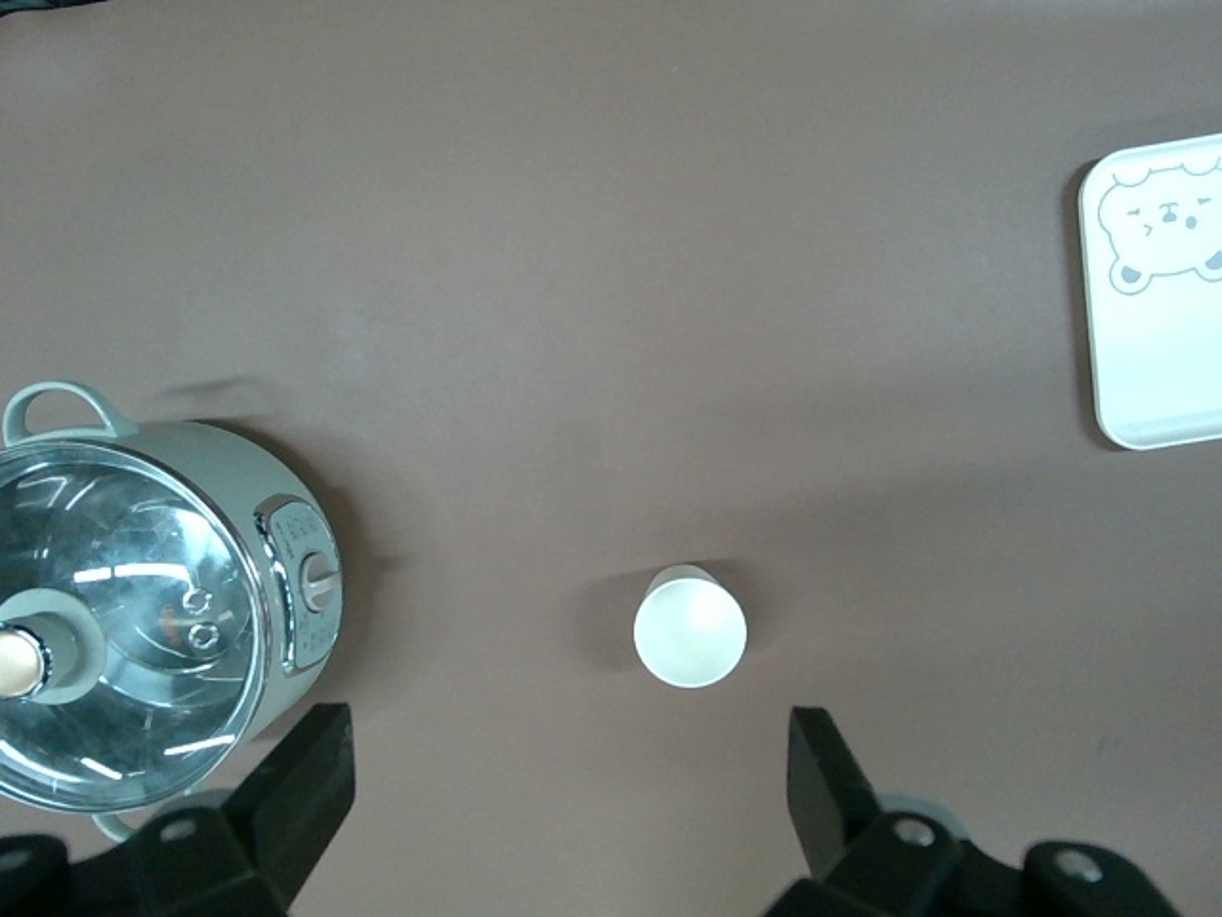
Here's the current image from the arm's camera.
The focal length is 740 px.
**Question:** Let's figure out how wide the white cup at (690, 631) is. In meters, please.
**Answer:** 0.077 meters

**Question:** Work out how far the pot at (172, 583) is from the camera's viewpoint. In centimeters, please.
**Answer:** 51.8 centimeters

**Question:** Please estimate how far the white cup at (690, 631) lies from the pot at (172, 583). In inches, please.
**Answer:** 14.3 inches

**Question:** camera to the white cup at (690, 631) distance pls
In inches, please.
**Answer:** 19.8 inches

